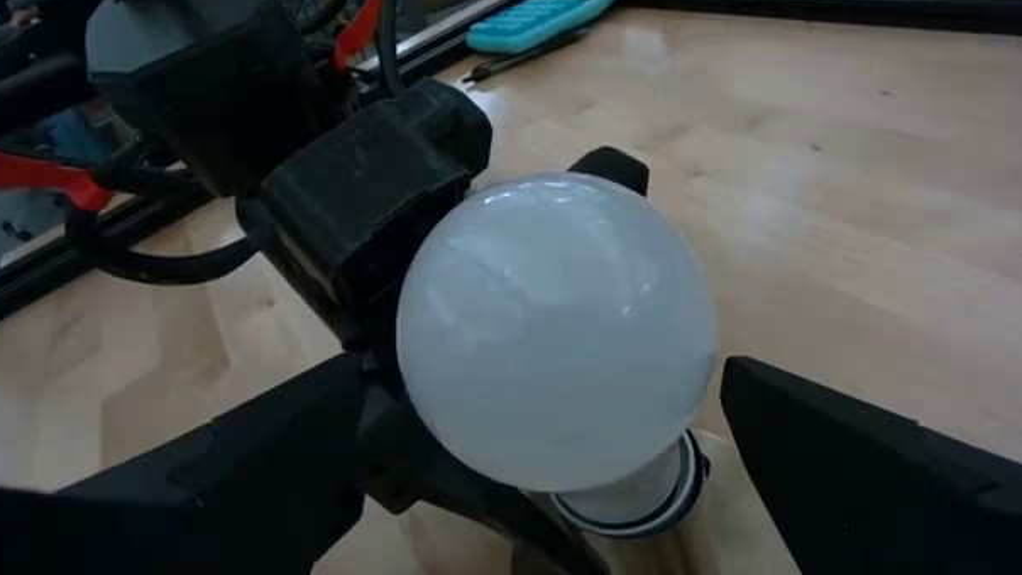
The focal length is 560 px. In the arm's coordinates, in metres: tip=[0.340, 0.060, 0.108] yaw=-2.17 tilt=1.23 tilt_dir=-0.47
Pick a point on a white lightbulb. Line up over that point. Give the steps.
White lightbulb: pixel (550, 330)
Spot straight below the gripper: (548, 367)
Error right in the picture ~ 0.006 m
Error up in the picture ~ -0.010 m (measured parallel to the ground, though from here the point appears above the landing spot)
Picture right, in the arm's axes = (cos(yaw), sin(yaw)) = (cos(-2.17), sin(-2.17)) = (-0.564, -0.826)
Picture up, in the arm's axes = (-sin(yaw), cos(yaw)) = (0.826, -0.564)
Move = error right * picture right + error up * picture up = 0.006 * (-0.564, -0.826) + (-0.010) * (0.826, -0.564) = (-0.012, 0.001) m
New position = tip + move = (0.340, 0.060) + (-0.012, 0.001) = (0.328, 0.061) m
Length of the move = sqrt((-0.012)**2 + 0.001**2) = 0.012 m
Lined up before the move (within 0.02 m)? 0.012 < 0.02, so yes
